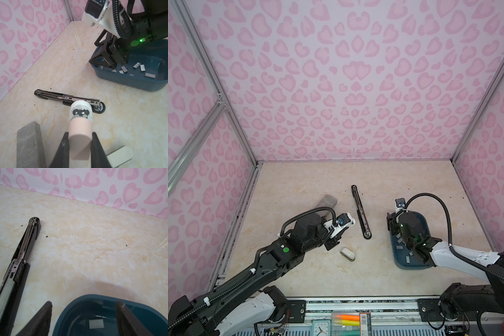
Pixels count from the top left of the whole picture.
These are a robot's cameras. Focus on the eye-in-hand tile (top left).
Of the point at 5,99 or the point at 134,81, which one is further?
the point at 5,99

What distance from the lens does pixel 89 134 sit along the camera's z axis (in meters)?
0.081

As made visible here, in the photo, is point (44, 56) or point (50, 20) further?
point (50, 20)

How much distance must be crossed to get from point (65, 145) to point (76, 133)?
1.1 centimetres

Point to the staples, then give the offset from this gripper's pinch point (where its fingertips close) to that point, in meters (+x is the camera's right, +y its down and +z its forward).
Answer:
(150, 75), offset (0.221, -0.077, 0.224)

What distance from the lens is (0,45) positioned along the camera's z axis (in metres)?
0.436

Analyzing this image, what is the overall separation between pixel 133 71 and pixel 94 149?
13.08 inches

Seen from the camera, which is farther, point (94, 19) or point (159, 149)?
point (159, 149)

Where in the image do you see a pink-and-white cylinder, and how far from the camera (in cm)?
(79, 126), 8.3 cm

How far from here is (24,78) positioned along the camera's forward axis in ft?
1.649

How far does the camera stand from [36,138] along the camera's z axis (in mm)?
275

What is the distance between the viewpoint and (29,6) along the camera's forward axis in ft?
1.636

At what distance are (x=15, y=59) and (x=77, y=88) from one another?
402 millimetres

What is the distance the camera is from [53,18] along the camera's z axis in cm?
64.0

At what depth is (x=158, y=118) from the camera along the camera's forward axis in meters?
0.255

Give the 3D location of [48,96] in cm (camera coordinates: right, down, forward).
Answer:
(-13.7, 4.4, 35.7)

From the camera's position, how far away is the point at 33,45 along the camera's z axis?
564 mm

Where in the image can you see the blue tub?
(130,82)

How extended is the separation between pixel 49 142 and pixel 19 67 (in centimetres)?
44.4

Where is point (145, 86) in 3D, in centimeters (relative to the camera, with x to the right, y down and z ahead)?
(17.5, 0.6, 27.9)
